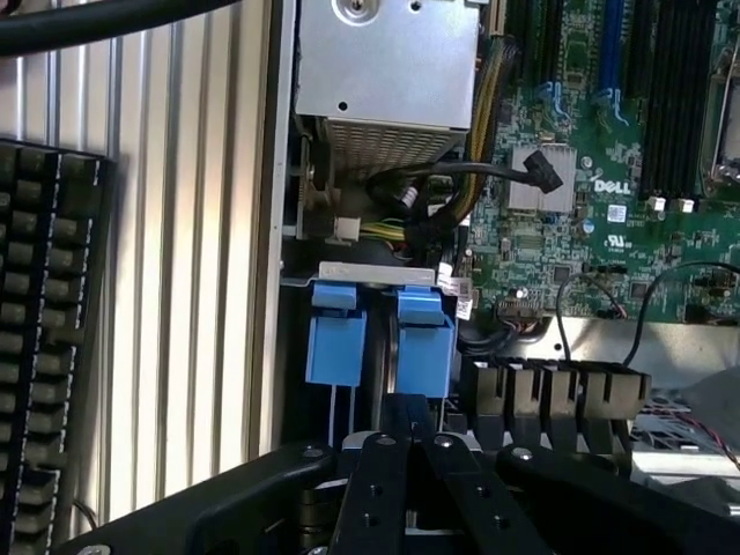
| depth of the point at [537, 106] | 31.0 centimetres |
| the point at [230, 258] depth beyond the point at [511, 386] | 7.8 centimetres |
| straight-line distance the point at [119, 295] to the point at [230, 258] | 8.4 centimetres |
| the point at [121, 242] depth | 32.2 centimetres |
| the point at [119, 295] range from camera | 32.5 centimetres |
| the point at [24, 417] depth from viewpoint | 29.3 centimetres |
